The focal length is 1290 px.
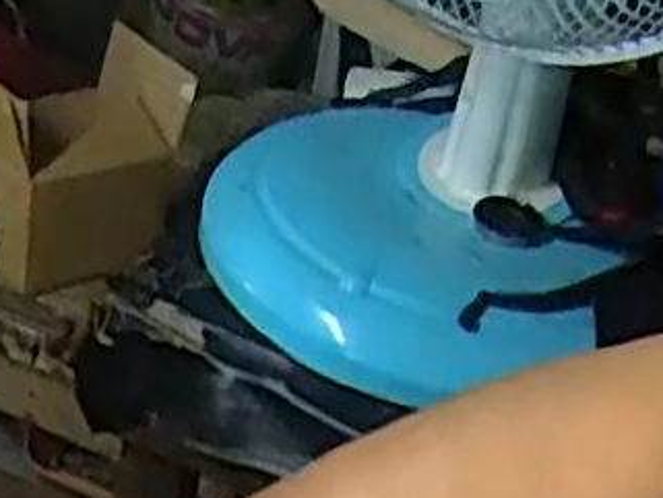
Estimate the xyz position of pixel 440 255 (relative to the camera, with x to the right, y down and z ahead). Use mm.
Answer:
(62, 3, 730)

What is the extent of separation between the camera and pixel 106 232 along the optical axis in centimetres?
101.2

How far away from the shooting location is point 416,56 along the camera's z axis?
94.8 centimetres

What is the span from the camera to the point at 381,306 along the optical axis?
690mm

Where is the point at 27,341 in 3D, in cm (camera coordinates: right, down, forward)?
(-23.9, 7.3, 100.6)

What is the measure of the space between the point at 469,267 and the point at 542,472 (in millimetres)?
359

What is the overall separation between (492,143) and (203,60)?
143.9 centimetres

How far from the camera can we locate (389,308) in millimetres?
690

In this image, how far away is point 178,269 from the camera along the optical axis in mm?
795

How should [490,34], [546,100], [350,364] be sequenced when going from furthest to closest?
[546,100] → [350,364] → [490,34]

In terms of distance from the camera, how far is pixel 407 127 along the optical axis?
0.873m

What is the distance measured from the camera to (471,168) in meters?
0.786

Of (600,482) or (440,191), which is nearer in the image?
(600,482)

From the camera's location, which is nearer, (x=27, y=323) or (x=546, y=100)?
(x=546, y=100)

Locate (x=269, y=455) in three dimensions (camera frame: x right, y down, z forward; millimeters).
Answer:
(-34, 111, 699)

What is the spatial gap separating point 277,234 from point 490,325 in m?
0.135

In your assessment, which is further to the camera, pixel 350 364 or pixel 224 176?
pixel 224 176

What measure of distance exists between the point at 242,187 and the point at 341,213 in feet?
0.206

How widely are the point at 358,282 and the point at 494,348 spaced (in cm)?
8.1

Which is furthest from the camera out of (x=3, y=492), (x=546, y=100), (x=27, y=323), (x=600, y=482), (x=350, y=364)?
(x=3, y=492)

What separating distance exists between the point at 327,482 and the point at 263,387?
314 mm

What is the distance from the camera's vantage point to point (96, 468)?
110.4 centimetres

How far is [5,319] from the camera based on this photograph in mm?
1010
